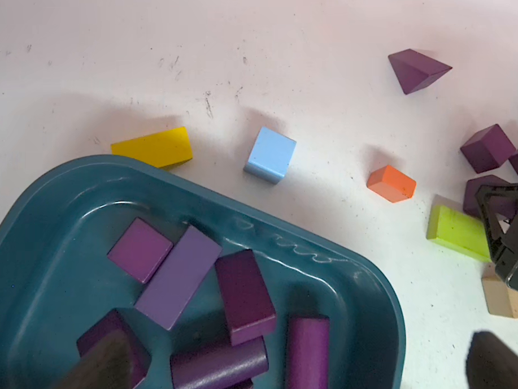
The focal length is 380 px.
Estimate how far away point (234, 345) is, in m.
0.248
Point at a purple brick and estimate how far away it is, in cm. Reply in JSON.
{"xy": [166, 296], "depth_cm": 25.3}
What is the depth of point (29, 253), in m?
0.226
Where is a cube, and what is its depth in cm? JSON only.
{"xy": [271, 152], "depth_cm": 28.8}
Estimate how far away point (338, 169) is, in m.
0.333
